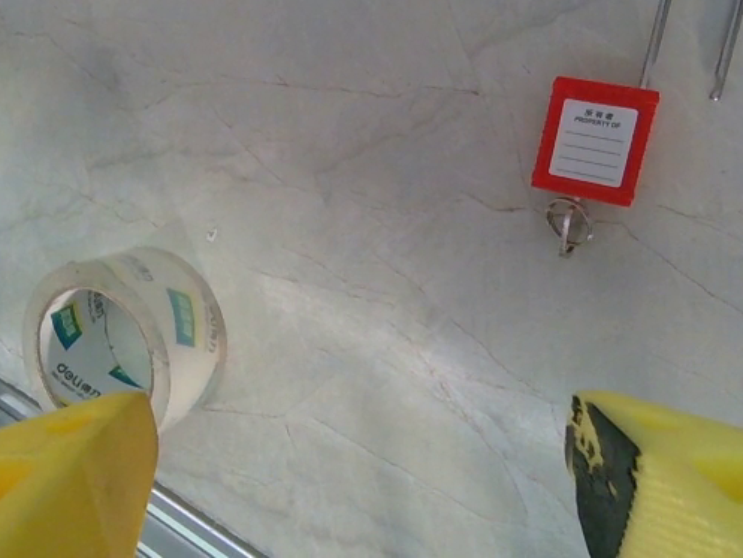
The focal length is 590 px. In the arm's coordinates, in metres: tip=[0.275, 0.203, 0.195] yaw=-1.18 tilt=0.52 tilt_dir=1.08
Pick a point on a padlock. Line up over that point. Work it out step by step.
Padlock: pixel (594, 139)
Going straight down, the gripper lands at: (498, 252)
Offset right in the image ≈ 0.039 m
Offset up in the image ≈ 0.049 m
Image right, in the arm's axes = (cos(yaw), sin(yaw)) = (cos(-1.18), sin(-1.18)) = (0.381, -0.925)
Image up, in the arm's axes = (-sin(yaw), cos(yaw)) = (0.925, 0.381)
Move = offset right * image right + offset up * image up = 0.039 * (0.381, -0.925) + 0.049 * (0.925, 0.381) = (0.060, -0.017) m
New position = tip + move = (0.275, 0.203) + (0.060, -0.017) = (0.335, 0.186) m
Length of the move = sqrt(0.060^2 + (-0.017)^2) = 0.062 m
Already lined up (within 0.02 m)? 0.062 >= 0.02, so no
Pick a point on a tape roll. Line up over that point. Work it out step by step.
Tape roll: pixel (79, 325)
Going straight down, the gripper lands at: (498, 252)
Offset right in the image ≈ -0.236 m
Offset up in the image ≈ -0.050 m
Image right, in the arm's axes = (cos(yaw), sin(yaw)) = (cos(-1.18), sin(-1.18)) = (0.381, -0.925)
Image up, in the arm's axes = (-sin(yaw), cos(yaw)) = (0.925, 0.381)
Move = offset right * image right + offset up * image up = -0.236 * (0.381, -0.925) + (-0.050) * (0.925, 0.381) = (-0.136, 0.199) m
New position = tip + move = (0.275, 0.203) + (-0.136, 0.199) = (0.139, 0.402) m
Length of the move = sqrt((-0.136)^2 + 0.199^2) = 0.241 m
Already lined up (within 0.02 m)? 0.241 >= 0.02, so no
